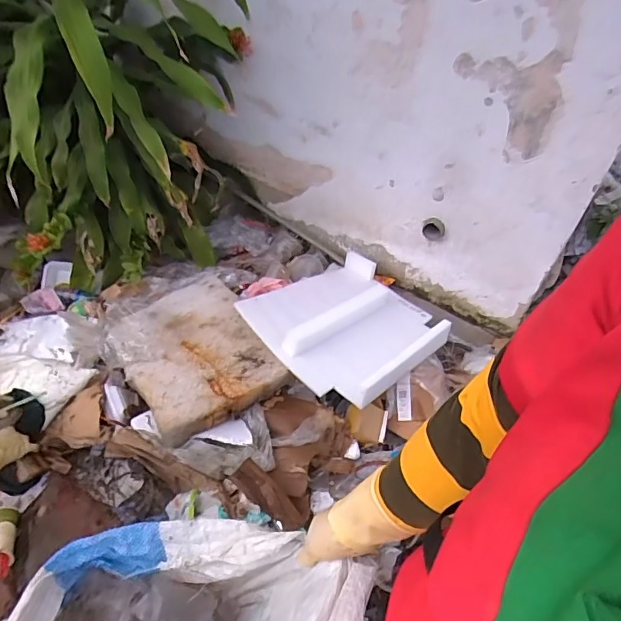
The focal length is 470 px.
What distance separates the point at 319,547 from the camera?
0.547 meters

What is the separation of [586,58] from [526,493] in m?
1.172

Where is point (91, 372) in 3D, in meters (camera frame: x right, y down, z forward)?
(-0.676, 0.194, 1.522)

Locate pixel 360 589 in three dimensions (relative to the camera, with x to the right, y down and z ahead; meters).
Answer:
(0.057, 0.318, 0.523)

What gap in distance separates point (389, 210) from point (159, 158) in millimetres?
761

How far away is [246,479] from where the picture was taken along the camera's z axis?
119.1cm

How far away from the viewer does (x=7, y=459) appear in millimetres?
1269

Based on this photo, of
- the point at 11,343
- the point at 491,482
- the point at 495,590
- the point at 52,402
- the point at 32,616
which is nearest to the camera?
the point at 495,590

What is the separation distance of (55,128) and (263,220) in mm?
856

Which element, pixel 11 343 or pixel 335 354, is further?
pixel 11 343

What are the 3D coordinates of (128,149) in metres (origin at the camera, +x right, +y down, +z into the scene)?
(-0.580, -0.515, 1.587)

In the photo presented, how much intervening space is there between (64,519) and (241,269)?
3.218ft

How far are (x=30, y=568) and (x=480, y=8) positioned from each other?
5.887 ft

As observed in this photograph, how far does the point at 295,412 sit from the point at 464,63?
3.449ft

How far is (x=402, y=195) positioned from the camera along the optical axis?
1.581 metres

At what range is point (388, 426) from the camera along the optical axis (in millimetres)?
1449

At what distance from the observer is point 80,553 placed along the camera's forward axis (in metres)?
0.699

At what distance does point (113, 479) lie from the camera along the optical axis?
1378 millimetres

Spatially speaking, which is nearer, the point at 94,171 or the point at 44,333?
the point at 94,171

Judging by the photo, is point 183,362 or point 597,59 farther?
point 183,362

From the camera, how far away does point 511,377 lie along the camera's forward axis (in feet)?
1.036

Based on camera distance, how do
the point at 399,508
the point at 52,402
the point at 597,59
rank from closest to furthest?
the point at 399,508 < the point at 597,59 < the point at 52,402

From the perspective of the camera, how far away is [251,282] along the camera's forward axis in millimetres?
1801
